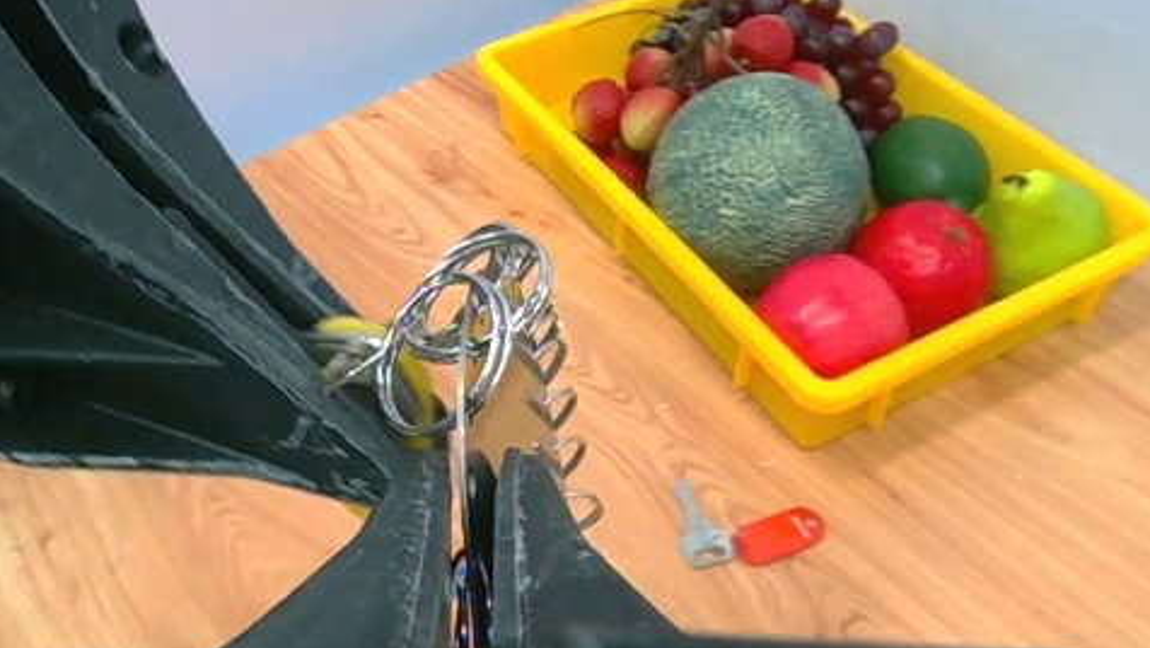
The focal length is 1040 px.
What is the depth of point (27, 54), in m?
0.15
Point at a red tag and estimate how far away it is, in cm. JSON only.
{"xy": [776, 537], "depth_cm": 50.8}
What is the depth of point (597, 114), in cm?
65.4
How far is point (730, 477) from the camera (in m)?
0.54
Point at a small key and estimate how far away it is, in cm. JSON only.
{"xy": [704, 542], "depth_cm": 51.2}
